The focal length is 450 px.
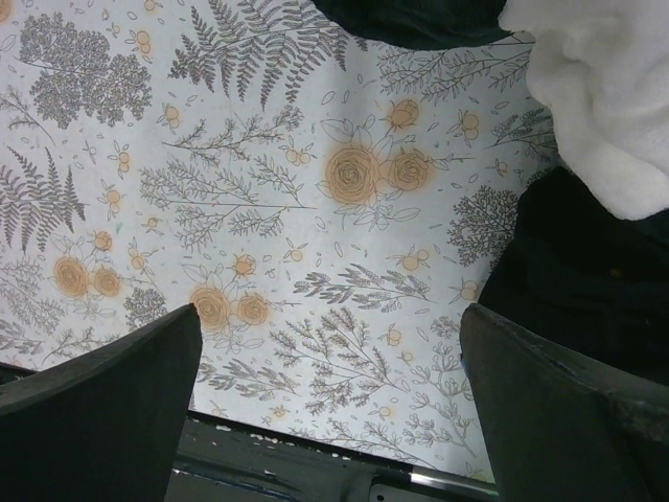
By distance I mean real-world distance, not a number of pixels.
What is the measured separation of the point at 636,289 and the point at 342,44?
9.33 inches

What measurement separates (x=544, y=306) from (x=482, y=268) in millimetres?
75

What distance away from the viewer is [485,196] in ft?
1.026

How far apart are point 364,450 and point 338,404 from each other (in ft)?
0.157

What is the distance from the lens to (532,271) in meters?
0.256

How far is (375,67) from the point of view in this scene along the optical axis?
0.311 meters

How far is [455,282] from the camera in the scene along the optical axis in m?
0.332

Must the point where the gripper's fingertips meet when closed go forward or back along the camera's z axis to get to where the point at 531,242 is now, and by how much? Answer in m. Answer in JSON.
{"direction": "forward", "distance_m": 0.103}

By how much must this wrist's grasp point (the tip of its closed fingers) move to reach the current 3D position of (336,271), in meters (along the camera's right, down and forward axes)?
(0.003, -0.004, 0.205)

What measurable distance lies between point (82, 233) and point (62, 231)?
0.074 feet

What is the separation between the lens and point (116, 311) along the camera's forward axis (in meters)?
0.422

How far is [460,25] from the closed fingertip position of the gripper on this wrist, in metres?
0.150

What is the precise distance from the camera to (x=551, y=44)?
0.744ft

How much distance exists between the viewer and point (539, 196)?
273 millimetres

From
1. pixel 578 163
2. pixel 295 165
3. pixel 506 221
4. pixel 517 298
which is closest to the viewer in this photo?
pixel 578 163

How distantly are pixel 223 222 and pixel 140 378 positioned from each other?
27.7 centimetres

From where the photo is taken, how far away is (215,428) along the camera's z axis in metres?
0.423

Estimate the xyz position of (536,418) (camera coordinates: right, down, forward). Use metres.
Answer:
(0.042, 0.035, 0.093)

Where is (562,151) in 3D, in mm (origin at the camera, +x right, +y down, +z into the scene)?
(120, -52, 237)

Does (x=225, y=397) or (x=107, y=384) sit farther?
(x=225, y=397)

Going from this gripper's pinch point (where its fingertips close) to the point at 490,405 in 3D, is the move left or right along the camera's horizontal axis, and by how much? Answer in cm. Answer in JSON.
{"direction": "right", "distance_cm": 4.3}

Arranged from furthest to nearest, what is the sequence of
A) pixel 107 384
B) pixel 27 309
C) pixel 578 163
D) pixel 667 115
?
pixel 27 309 → pixel 578 163 → pixel 667 115 → pixel 107 384

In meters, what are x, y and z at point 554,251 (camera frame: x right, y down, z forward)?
(0.116, 0.000, 0.239)

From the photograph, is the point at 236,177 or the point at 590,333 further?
the point at 236,177

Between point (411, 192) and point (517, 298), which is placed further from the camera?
point (411, 192)

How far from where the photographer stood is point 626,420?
64mm

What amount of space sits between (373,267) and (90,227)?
0.853 ft
